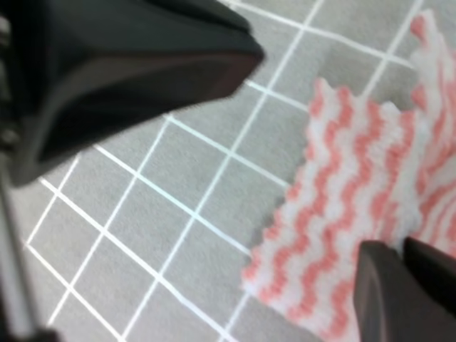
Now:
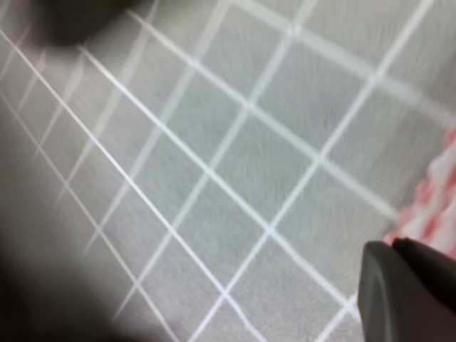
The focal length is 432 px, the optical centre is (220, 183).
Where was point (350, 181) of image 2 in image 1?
[219, 230]
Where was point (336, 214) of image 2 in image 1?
[211, 258]
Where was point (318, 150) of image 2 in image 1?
[194, 207]
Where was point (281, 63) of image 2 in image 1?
[160, 138]
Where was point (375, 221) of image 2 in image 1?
[239, 261]
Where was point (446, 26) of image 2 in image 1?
[276, 112]
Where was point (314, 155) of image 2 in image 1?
[191, 211]
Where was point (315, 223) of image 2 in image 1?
[195, 267]
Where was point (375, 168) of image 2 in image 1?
[237, 219]
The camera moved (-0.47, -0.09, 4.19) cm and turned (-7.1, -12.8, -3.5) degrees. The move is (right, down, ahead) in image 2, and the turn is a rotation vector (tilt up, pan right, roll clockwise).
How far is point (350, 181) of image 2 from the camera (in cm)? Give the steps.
In image 1: (219, 230)
Lens distortion: small
Without the rotation = (219, 230) rotated by (7.1, 12.8, 3.5) degrees = (316, 179)
Parallax in x = 316 - 350 = -34 px
Pixels from centre = 316 - 220 = 96 px
Depth = (focal length * move right - pixels from centre * move ahead) / parallax = (432 * (-0.47) - 96 * 4.19) / (-34) = (-203.04 - 402.24) / (-34) = -605.28 / (-34) = 17.8 cm
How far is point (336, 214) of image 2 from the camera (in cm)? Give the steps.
In image 1: (211, 258)
Lens distortion: small
Without the rotation = (211, 258) rotated by (7.1, 12.8, 3.5) degrees = (305, 207)
Parallax in x = 305 - 336 = -31 px
Pixels from centre = 305 - 220 = 85 px
Depth = (focal length * move right - pixels from centre * move ahead) / parallax = (432 * (-0.47) - 85 * 4.19) / (-31) = (-203.04 - 356.15) / (-31) = -559.19 / (-31) = 18.0 cm
